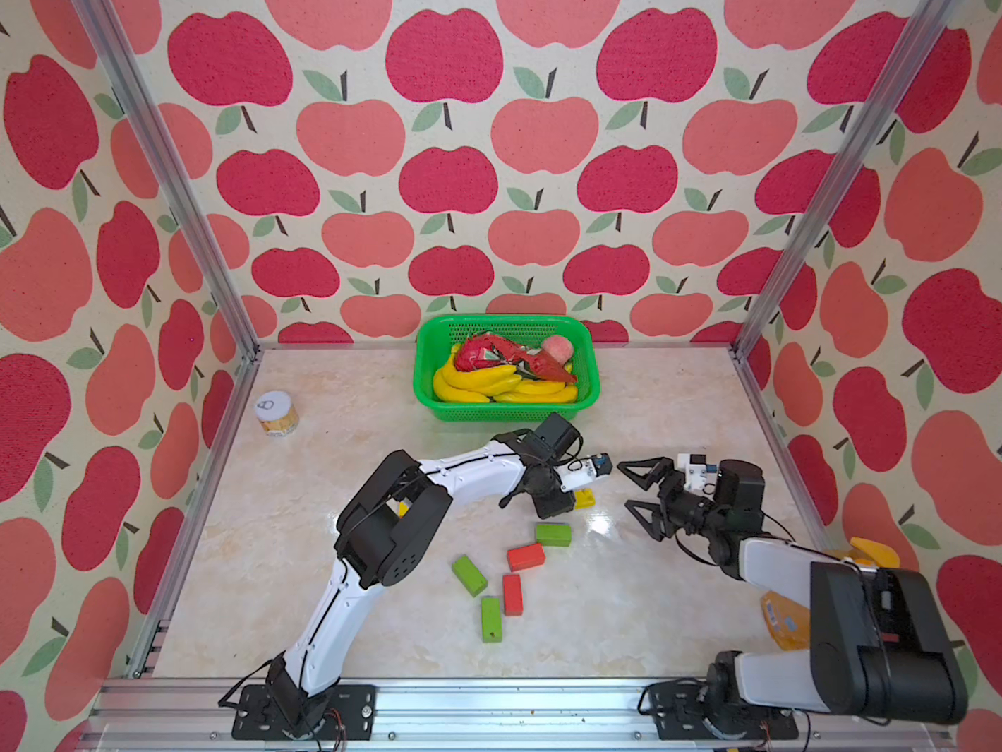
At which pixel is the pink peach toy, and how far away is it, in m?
(560, 347), 1.134 m
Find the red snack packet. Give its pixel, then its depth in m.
(477, 351), 1.106 m
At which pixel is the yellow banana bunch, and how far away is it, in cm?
(504, 384), 104.7 cm
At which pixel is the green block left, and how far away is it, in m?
(466, 570), 0.878 m
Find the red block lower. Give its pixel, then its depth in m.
(512, 584), 0.863 m
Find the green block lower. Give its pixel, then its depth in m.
(491, 620), 0.825 m
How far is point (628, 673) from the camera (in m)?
0.79
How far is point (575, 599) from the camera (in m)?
0.87
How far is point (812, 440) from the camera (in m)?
1.02
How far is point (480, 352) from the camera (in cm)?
110.2
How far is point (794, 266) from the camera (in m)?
1.08
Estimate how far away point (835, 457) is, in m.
0.95
